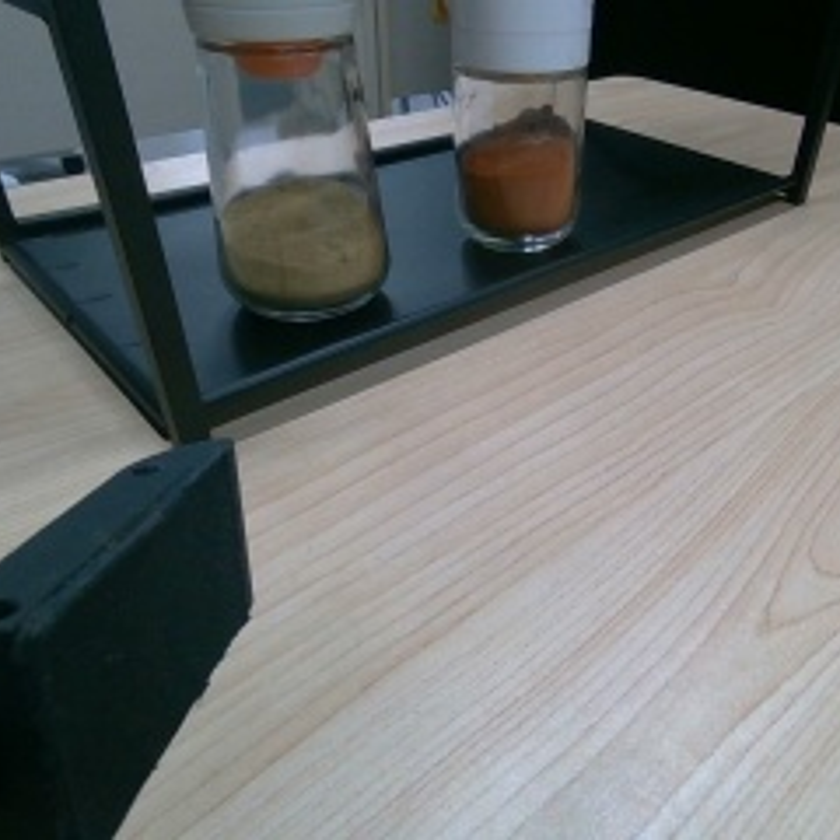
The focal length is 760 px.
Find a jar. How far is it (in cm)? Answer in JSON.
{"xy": [292, 183], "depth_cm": 28.8}
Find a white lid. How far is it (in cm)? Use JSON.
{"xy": [516, 36], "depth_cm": 33.6}
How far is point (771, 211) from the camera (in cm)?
48.7
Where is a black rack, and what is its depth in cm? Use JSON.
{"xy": [246, 365], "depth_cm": 30.0}
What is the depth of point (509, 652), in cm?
20.2
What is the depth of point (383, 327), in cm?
31.2
